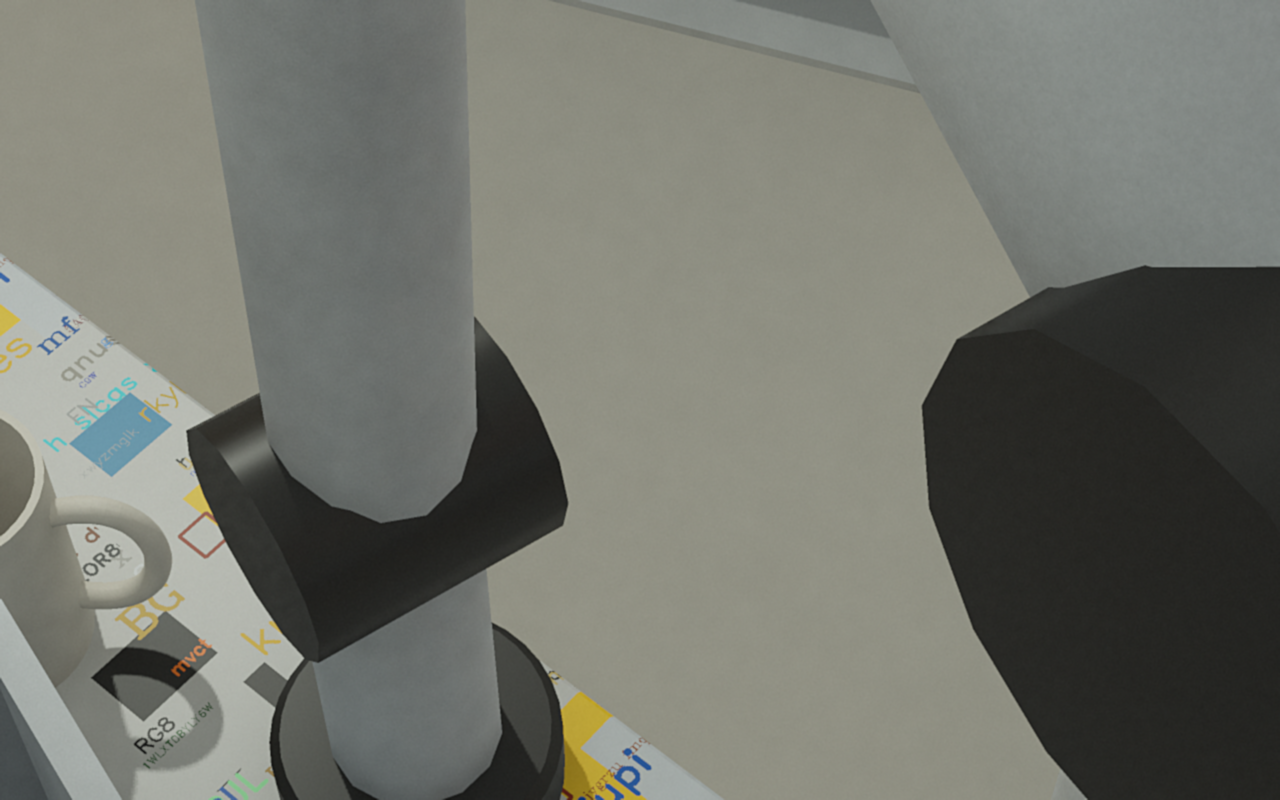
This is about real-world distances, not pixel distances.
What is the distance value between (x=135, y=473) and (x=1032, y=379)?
74.3 cm

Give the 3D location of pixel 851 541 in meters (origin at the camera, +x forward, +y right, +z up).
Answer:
(1.871, 0.159, -0.106)

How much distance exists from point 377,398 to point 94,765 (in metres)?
0.191

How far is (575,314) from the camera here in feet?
6.545

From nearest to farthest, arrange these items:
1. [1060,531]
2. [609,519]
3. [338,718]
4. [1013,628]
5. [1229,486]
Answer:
[1229,486] < [1060,531] < [1013,628] < [338,718] < [609,519]

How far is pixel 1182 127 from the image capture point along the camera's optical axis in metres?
0.258

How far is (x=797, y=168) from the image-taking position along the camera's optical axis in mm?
2084

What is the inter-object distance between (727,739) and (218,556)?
34.52 inches

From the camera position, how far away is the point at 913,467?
1910mm

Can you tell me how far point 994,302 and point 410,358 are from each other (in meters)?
1.413

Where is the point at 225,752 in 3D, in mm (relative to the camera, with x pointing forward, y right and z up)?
(898, -150, -127)

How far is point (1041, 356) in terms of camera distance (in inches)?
10.26

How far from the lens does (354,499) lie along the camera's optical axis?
2.259 feet

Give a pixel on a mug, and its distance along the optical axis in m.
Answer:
(50, 558), 0.867 m

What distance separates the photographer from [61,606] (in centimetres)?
88.8

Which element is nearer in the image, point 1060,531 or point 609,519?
point 1060,531

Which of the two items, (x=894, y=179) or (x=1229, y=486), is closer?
(x=1229, y=486)

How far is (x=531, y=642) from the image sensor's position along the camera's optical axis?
182.0 centimetres
